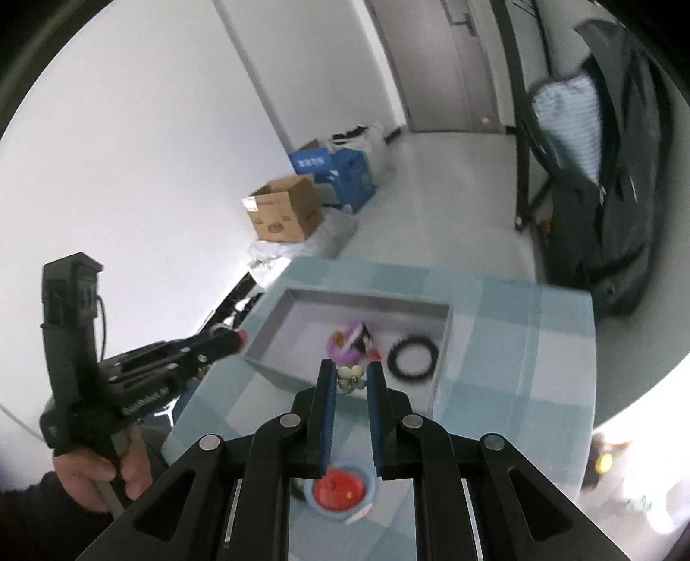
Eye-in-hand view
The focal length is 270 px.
Please verify whether the lens is less than 6 inches from the point at (549, 302). No
Please verify whether the lens is less than 5 inches from the point at (267, 447). Yes
Please verify whether the lens is less than 60 inches from the point at (341, 240). Yes
Please verify whether the lens is less than 20 inches from the point at (359, 234). No
Please verify whether the lens is less than 20 inches from the point at (307, 162). No
